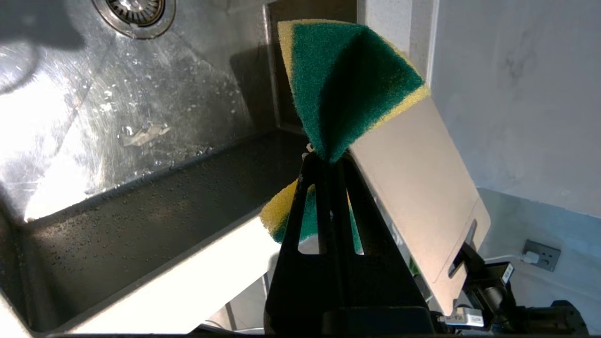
Is it the case that the surface at (101, 214) is closer to the camera than the surface at (456, 282)?
1) Yes
2) No
1) Yes

Is it the case that the surface at (443, 264) is closer to the camera than the surface at (191, 136)?
1) No
2) Yes
2) Yes

How far does the camera sit from the surface at (449, 264)?
1) 319 mm
2) 461 mm
2) 461 mm

In this picture, how far from the camera is the surface at (549, 54)?
1) 244 mm
2) 472 mm
2) 472 mm

